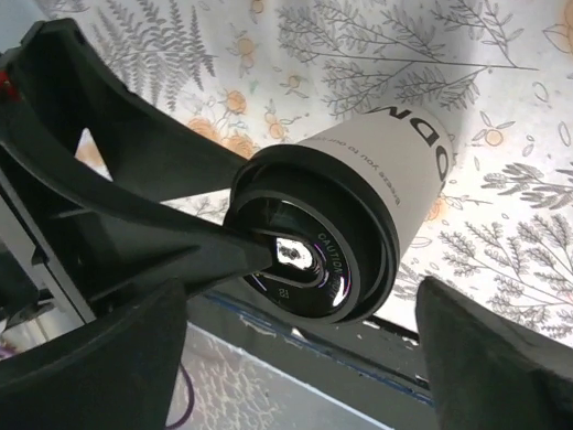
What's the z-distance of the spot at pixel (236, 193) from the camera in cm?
21.7 centimeters
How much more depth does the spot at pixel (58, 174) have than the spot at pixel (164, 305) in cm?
4.4 centimeters
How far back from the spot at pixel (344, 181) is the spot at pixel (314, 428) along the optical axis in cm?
33.3 centimeters
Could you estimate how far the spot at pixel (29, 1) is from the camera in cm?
44.8 centimeters
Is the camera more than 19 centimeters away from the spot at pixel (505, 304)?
yep
